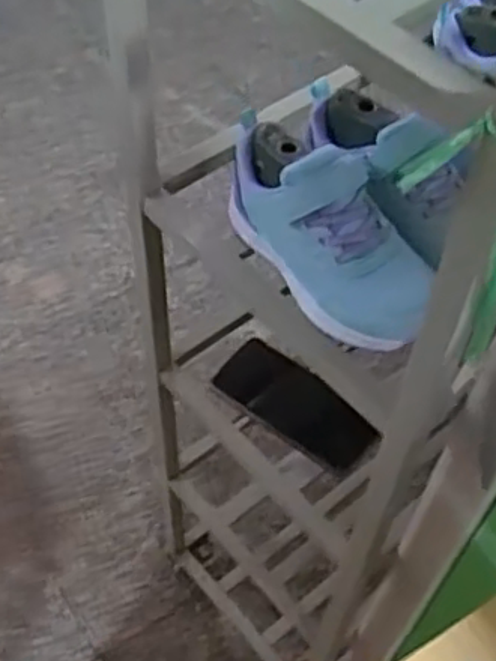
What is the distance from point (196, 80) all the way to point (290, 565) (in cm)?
157.9

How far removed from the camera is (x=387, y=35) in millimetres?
384

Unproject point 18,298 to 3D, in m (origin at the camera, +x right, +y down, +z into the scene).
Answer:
(-0.463, -0.065, 1.676)

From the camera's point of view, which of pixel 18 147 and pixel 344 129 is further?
pixel 18 147

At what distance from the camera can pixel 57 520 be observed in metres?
1.374

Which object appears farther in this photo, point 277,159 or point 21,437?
point 21,437

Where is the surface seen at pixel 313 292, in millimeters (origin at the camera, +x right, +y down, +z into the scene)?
(43, -25, 556)

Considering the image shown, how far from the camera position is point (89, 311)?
1633mm

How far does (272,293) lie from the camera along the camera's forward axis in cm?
170.4

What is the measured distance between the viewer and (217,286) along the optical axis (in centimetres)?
170.6

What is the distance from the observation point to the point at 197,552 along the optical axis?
125.8 cm

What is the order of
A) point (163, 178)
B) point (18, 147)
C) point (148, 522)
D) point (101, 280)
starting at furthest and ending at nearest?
point (18, 147)
point (101, 280)
point (148, 522)
point (163, 178)

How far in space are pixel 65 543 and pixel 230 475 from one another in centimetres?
29.5

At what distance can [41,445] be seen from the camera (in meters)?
1.464

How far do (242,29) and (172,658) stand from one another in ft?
5.099

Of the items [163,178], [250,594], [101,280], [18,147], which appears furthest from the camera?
[18,147]

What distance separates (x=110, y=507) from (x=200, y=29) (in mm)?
1293

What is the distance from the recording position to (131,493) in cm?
140.6

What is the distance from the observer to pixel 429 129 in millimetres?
556

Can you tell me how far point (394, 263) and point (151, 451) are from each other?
987 millimetres

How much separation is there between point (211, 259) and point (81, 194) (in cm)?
38.1

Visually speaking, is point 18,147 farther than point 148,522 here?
Yes

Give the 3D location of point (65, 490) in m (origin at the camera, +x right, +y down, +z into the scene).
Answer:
(-0.311, 0.272, 1.404)
